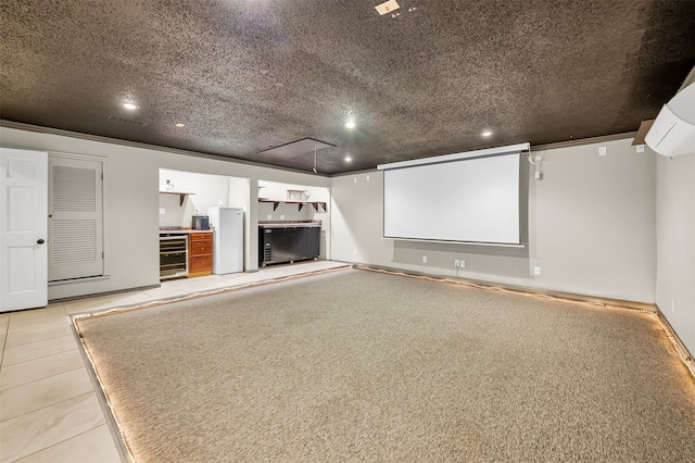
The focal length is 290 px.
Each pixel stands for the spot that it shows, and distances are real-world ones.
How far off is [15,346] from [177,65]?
9.36ft

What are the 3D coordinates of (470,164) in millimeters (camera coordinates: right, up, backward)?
(2136, 1157, -5090)

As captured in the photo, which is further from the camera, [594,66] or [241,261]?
[241,261]

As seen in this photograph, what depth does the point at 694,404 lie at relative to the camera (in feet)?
5.91

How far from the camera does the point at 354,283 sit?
525 centimetres

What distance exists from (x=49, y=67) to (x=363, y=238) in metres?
5.63

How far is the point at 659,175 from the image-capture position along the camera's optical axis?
352 centimetres

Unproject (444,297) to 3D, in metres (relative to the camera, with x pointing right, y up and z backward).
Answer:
(1.42, -0.96, -4.30)

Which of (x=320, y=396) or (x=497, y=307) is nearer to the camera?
(x=320, y=396)

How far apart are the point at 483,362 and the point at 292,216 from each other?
21.5 ft

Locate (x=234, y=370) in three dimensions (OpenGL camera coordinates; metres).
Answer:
(-0.86, -1.05, -2.22)

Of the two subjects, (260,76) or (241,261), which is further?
(241,261)

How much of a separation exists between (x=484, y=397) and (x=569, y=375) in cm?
79

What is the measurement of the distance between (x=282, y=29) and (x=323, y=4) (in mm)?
347

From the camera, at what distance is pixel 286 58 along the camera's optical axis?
216 centimetres

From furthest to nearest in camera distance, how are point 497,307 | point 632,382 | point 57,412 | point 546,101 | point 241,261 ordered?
point 241,261, point 497,307, point 546,101, point 632,382, point 57,412

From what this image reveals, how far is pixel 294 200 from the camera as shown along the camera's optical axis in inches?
319

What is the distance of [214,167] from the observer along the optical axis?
556 centimetres

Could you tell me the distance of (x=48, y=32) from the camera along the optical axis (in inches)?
73.2

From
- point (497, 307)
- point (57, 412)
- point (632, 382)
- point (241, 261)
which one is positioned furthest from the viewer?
point (241, 261)

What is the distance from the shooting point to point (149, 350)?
2.55 meters

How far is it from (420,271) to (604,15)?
480 centimetres

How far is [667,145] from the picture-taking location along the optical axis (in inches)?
79.5
